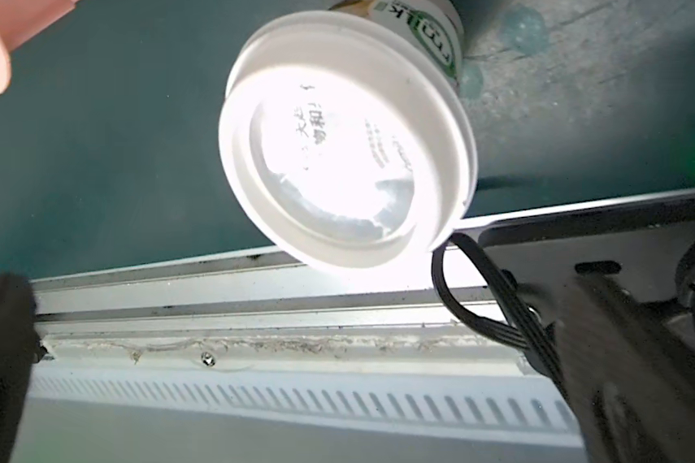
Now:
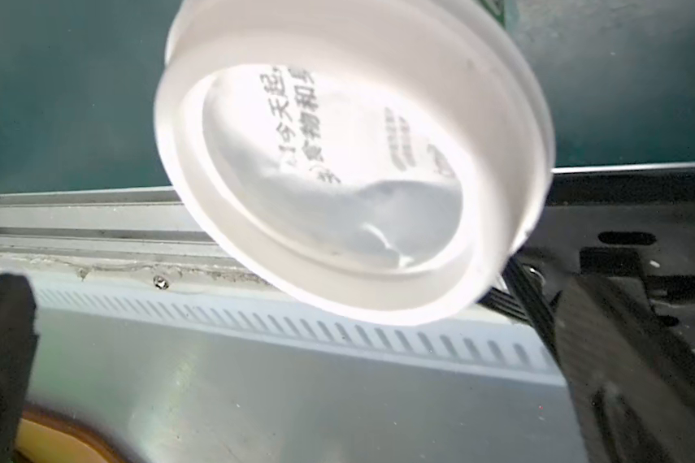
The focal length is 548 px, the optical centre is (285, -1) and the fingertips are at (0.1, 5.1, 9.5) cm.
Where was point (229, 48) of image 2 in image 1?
[265, 77]
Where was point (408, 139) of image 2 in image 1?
[380, 139]
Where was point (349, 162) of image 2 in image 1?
[346, 162]
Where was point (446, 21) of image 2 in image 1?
[391, 55]
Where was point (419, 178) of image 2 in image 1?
[394, 175]
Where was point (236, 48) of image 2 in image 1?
[269, 76]
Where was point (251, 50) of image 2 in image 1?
[278, 77]
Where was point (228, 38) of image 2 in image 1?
[265, 70]
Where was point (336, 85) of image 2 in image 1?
[333, 104]
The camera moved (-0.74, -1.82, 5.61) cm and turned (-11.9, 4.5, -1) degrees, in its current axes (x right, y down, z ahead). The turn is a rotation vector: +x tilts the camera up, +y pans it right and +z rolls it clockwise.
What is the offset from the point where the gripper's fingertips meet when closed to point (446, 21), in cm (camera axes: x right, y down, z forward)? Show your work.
In image 1: (391, 55)
Lens distortion: small
With the camera's turn undone = (391, 55) rotated by (11.9, -4.5, 1) degrees = (347, -58)
Disparity in x = 347 − 446 = -99 px
Pixels from centre = 347 − 285 = 62 px
Depth = (focal length × move right − pixels from centre × move ahead) ÷ disparity = (548 × (-0.74) − 62 × 5.61) ÷ (-99) = (-405.52 − 347.82) ÷ (-99) = -753.34 ÷ (-99) = 7.6 cm
Right of the camera = (x − centre x) × depth ÷ focal length = (446 − 285) × 7.6 ÷ 548 = 2.2 cm
Down from the camera = (y − centre y) × depth ÷ focal length = (21 − (-1)) × 7.6 ÷ 548 = 0.3 cm
From the fingertips = (right, down, depth) − fingertips = (2.2, 0.3, 7.6) − (0.1, 5.1, 9.5) = (2.1, -4.8, -1.9) cm
Between the fingers? no
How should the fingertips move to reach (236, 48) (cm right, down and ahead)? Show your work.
In image 1: (269, 76)
Lens distortion: small
With the camera's turn undone = (269, 76) rotated by (11.9, -4.5, 1) degrees = (226, -39)
Disparity in y = -39 − 48 = -87 px
Pixels from centre = -39 − (-1) = -38 px
Depth = (focal length × move down − pixels from centre × move ahead) ÷ disparity = (548 × (-1.82) − (-38) × 5.61) ÷ (-87) = (-997.36 − (-213.18)) ÷ (-87) = -784.18 ÷ (-87) = 9.0 cm
Right of the camera = (x − centre x) × depth ÷ focal length = (236 − 285) × 9.0 ÷ 548 = -0.8 cm
Down from the camera = (y − centre y) × depth ÷ focal length = (48 − (-1)) × 9.0 ÷ 548 = 0.8 cm
From the fingertips = (right, down, depth) − fingertips = (-0.8, 0.8, 9.0) − (0.1, 5.1, 9.5) = (-0.9, -4.3, -0.5) cm
Between the fingers? no
